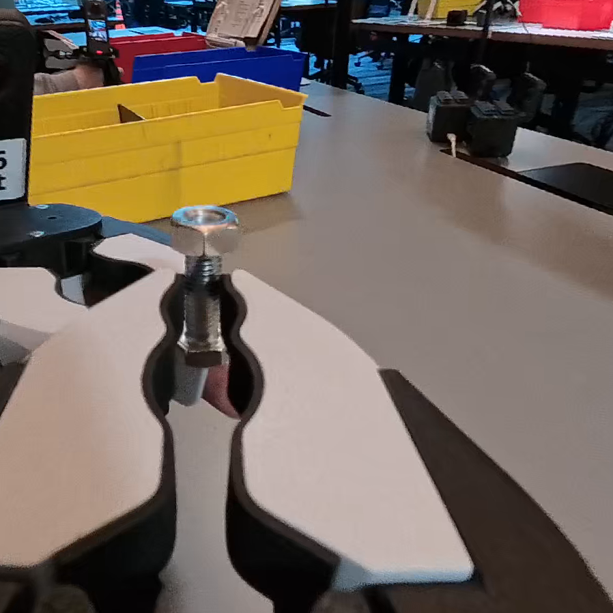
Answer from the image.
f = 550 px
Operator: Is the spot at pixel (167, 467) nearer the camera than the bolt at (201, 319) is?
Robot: yes
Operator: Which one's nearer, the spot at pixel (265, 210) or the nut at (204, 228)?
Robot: It looks like the nut at (204, 228) is nearer.
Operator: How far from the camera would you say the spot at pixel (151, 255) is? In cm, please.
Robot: It's about 20.1 cm away.
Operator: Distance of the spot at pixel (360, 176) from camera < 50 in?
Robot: yes
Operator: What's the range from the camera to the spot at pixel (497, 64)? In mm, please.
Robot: The camera is 2405 mm from the spot at pixel (497, 64).
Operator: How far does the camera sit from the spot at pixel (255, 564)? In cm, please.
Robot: Its depth is about 7.4 cm.
